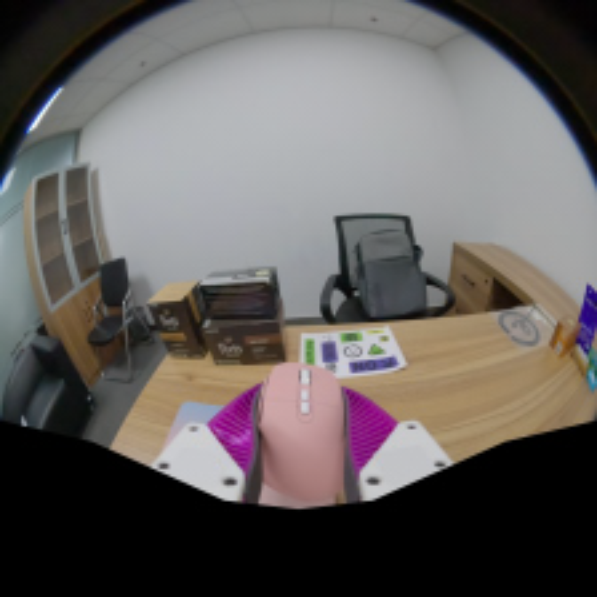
### From this vantage point, how far off is the black office chair located at (x=390, y=270)? (in centimetres) Just the number.
100.7

### how much behind the pale pinkish mouse located at (x=305, y=443) is the surface at (x=369, y=142)
(in centimetres) Just the number.
111.8

### Tell me the distance from the viewpoint to the wooden desk located at (x=441, y=366). (in centimetres) Just the number.
37.0

### At what distance from the camera does the surface at (x=454, y=449) appear? (in centimetres) Just the number.
21.6

### Depth to the surface at (x=374, y=190), please. (in centimetres) Just the number.
137.3

### Which of these is closer to the viewer: the surface at (x=163, y=270) or the surface at (x=305, y=118)?
surface at (x=305, y=118)

